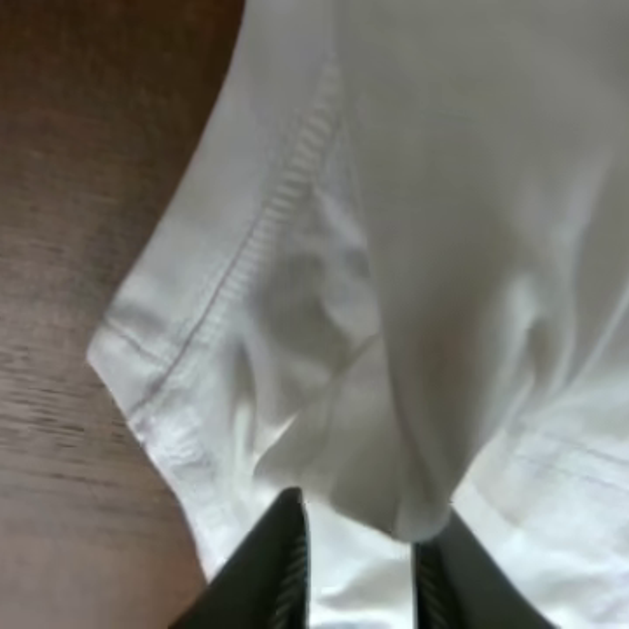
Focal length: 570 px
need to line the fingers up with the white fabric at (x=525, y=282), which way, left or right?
Confirmed: right.

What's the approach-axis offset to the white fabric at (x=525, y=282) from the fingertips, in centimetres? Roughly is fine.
Roughly 4 centimetres.

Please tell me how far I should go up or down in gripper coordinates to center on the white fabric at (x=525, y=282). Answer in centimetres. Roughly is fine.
Move 3 centimetres up.

